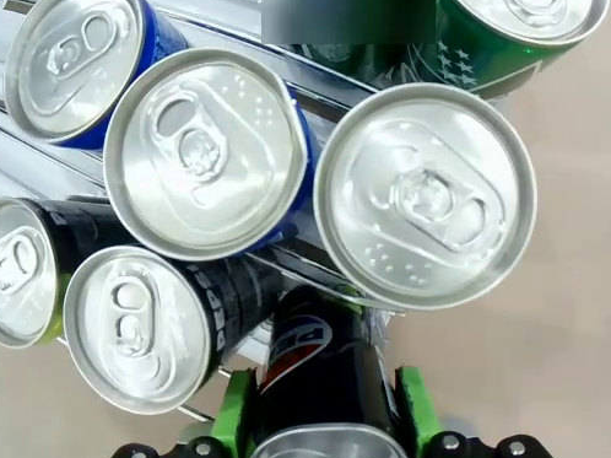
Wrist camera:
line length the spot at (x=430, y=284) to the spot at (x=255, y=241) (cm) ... 4
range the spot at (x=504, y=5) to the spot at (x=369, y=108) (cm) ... 5
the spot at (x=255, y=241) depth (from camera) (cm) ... 10
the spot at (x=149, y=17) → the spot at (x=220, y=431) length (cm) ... 11
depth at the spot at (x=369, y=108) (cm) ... 10
